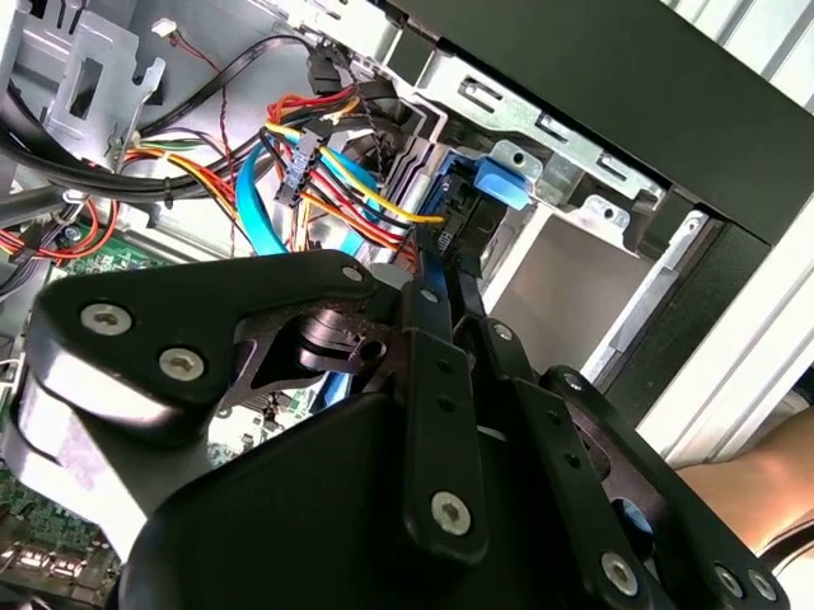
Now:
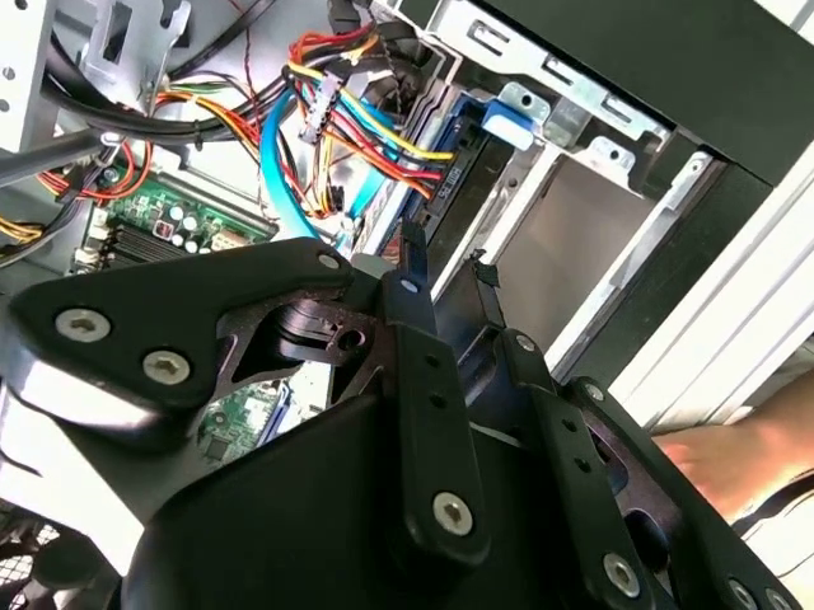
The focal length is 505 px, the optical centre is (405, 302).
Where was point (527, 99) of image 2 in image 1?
[519, 157]
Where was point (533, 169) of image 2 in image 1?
[526, 229]
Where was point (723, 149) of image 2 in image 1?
[719, 207]
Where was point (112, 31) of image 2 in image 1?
[80, 86]
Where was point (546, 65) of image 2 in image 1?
[539, 122]
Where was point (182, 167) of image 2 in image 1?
[150, 225]
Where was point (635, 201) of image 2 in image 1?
[631, 261]
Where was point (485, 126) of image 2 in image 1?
[478, 184]
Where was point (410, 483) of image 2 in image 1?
on the gripper
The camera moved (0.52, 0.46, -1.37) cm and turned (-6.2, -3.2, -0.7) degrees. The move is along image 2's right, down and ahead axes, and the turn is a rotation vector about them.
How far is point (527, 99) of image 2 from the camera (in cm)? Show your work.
Match in image 1: (519, 157)
Lens distortion: small
With the camera's turn undone = (519, 157) rotated by (6.2, 3.2, 0.7) degrees = (556, 95)
Disparity in x = 556 − 527 = 29 px
Pixels from centre = 556 − 405 = 151 px
Depth = (focal length × move right − pixels from centre × move ahead) / disparity = (505 × 0.52 − 151 × (-1.37)) / 29 = (262.6 − (-206.87)) / 29 = 469.47 / 29 = 16.2 cm
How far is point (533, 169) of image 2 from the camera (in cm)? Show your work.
Match in image 1: (526, 229)
Lens distortion: small
With the camera's turn undone = (526, 229) rotated by (6.2, 3.2, 0.7) degrees = (561, 172)
Disparity in x = 561 − 533 = 28 px
Pixels from centre = 561 − 405 = 156 px
Depth = (focal length × move right − pixels from centre × move ahead) / disparity = (505 × 0.52 − 156 × (-1.37)) / 28 = (262.6 − (-213.72)) / 28 = 476.32 / 28 = 17.0 cm
